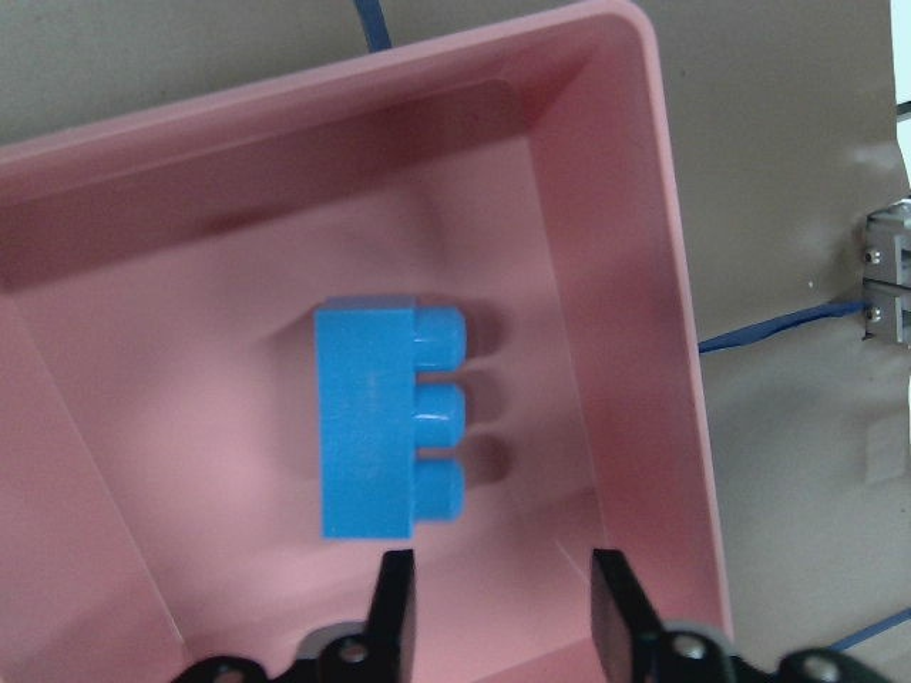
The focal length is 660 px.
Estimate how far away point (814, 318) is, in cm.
34.6
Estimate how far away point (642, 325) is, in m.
0.25
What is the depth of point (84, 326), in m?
0.27
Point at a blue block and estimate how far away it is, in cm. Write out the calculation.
Pixel: (380, 416)
Endpoints: (320, 417), (464, 417)
Apparent size = 464 − 320 = 144 px
True size ≈ 5.9 cm
Depth = focal length × true size ÷ apparent size = 660 × 5.9 ÷ 144 = 27.0 cm
